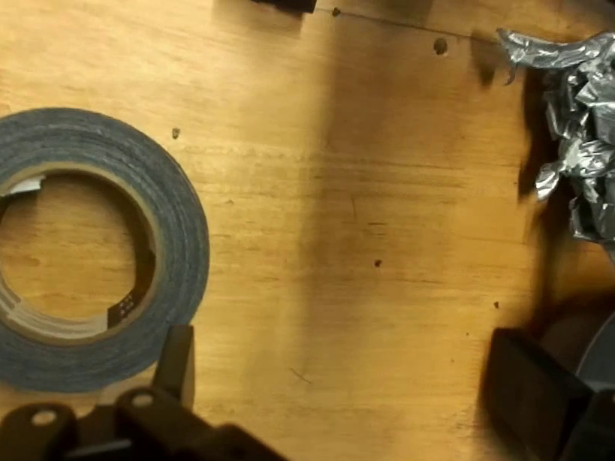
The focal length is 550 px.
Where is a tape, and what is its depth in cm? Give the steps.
Location: (43, 351)
Opposite edges: (60, 108), (60, 391)
Span in the image = 391 − 108 = 283 px
Physical span ≈ 12.7 cm
Distance = focal length × physical span ÷ span in the image = 550 × 12.7 ÷ 283 = 24.7 cm
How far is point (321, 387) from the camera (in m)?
0.340
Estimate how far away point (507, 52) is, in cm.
30.5
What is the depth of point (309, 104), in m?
0.314
